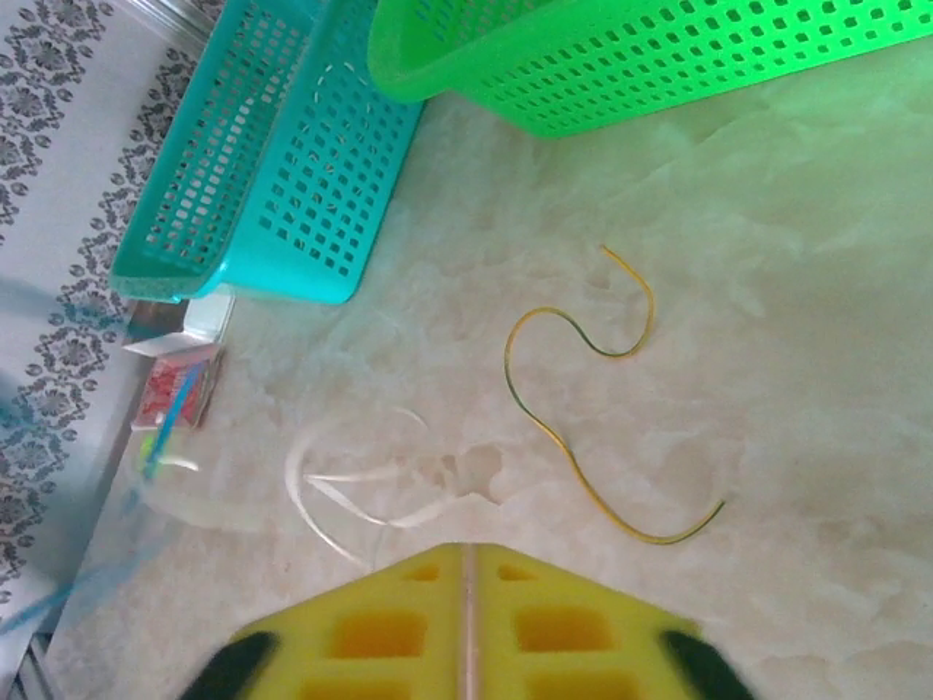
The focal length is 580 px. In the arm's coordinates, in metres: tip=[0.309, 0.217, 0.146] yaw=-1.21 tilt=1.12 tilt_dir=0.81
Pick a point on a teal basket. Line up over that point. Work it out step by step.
Teal basket: pixel (267, 193)
Spot straight below the gripper: (752, 615)
Gap right in the image ≈ -0.180 m
Gap up in the image ≈ 0.225 m
Image right, in the arm's axes = (cos(yaw), sin(yaw)) = (cos(-1.21), sin(-1.21)) = (0.353, -0.936)
Image up, in the arm's axes = (-sin(yaw), cos(yaw)) = (0.936, 0.353)
Move = gap right × image right + gap up × image up = -0.180 × (0.353, -0.936) + 0.225 × (0.936, 0.353) = (0.147, 0.248) m
New position = tip + move = (0.309, 0.217) + (0.147, 0.248) = (0.456, 0.465) m
Distance to move = √(0.147² + 0.248²) = 0.288 m
Lined up before moving (within 0.02 m)? 0.288 ≥ 0.02, so no
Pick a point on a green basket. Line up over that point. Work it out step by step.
Green basket: pixel (561, 66)
Spot straight below the gripper: (752, 615)
Gap right in the image ≈ -0.005 m
Gap up in the image ≈ 0.205 m
Image right, in the arm's axes = (cos(yaw), sin(yaw)) = (cos(-1.21), sin(-1.21)) = (0.353, -0.936)
Image up, in the arm's axes = (-sin(yaw), cos(yaw)) = (0.936, 0.353)
Move = gap right × image right + gap up × image up = -0.005 × (0.353, -0.936) + 0.205 × (0.936, 0.353) = (0.190, 0.077) m
New position = tip + move = (0.309, 0.217) + (0.190, 0.077) = (0.499, 0.294) m
Distance to move = √(0.190² + 0.077²) = 0.205 m
Lined up before moving (within 0.02 m)? 0.205 ≥ 0.02, so no
